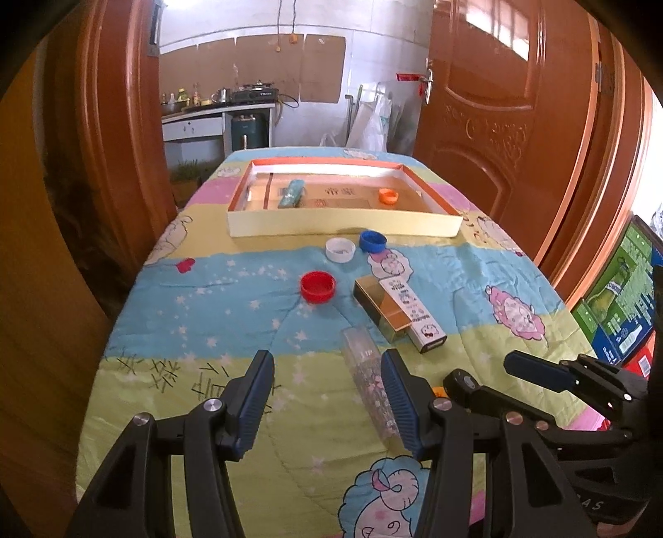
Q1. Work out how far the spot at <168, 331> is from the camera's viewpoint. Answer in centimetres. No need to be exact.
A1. 17 cm

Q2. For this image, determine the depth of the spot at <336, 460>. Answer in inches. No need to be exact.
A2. 5 in

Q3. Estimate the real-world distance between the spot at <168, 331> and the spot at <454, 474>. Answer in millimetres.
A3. 207 mm

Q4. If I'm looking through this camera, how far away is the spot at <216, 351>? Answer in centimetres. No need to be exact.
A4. 17 cm

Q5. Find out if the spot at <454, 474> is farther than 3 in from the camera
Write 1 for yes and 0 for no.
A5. 0

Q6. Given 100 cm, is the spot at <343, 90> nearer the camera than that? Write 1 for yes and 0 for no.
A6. 0

